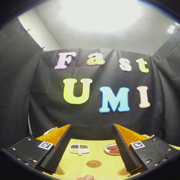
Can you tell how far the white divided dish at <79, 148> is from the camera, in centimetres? It's roughly 47.9 centimetres from the lens.
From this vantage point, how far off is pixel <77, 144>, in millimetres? Somewhere near 561 millimetres.
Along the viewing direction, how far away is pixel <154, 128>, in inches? The camera is 25.9 inches from pixel <154, 128>.
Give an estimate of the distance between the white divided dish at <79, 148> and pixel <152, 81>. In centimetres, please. Best guess: 120.5 centimetres.
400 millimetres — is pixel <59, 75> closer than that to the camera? no
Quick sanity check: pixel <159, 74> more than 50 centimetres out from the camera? yes
